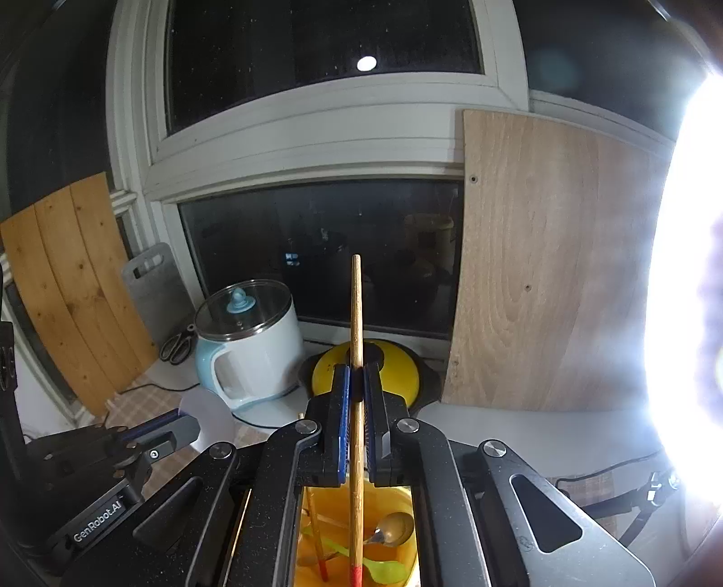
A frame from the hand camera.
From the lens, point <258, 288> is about four hundred fifty-eight millimetres away.
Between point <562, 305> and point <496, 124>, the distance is two hundred thirty-one millimetres.
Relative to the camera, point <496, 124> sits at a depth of two hundred thirty millimetres.
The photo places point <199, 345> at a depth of three hundred fifty-one millimetres.
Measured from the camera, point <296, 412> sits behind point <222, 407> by two hundred fifty-eight millimetres.
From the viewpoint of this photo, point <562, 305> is two hundred eighty-two millimetres away.
